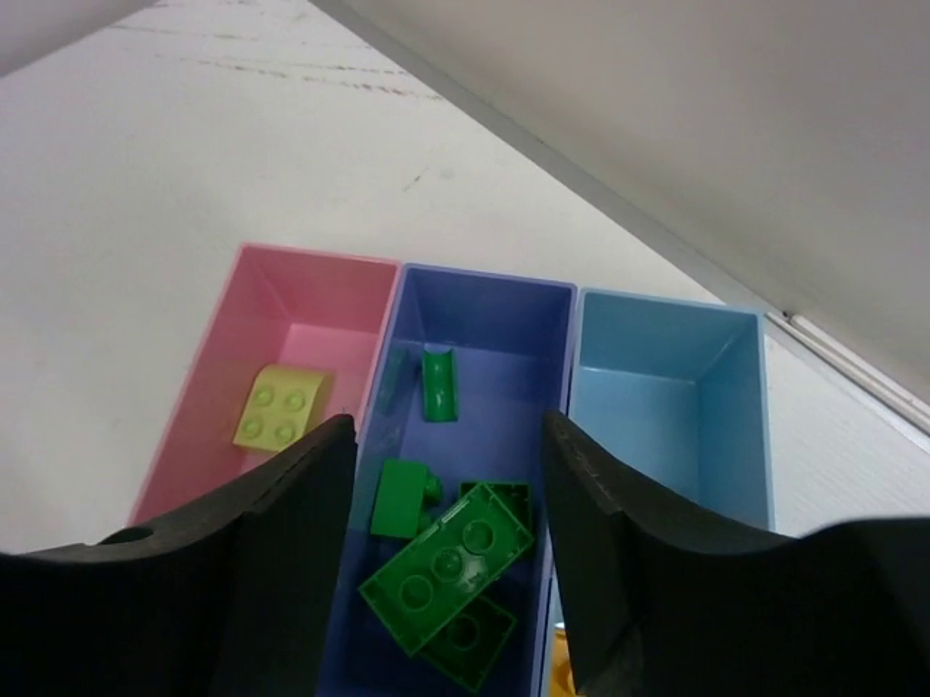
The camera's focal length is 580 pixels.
Q: Relative position in the image: is the pale yellow-green lego at pixel [288, 398] right or left of the green brick at pixel [443, 569]?
A: left
Q: Picture-wise, does getting the pale yellow-green lego at pixel [288, 398] to the green brick at pixel [443, 569] require moving it down or up?
A: down
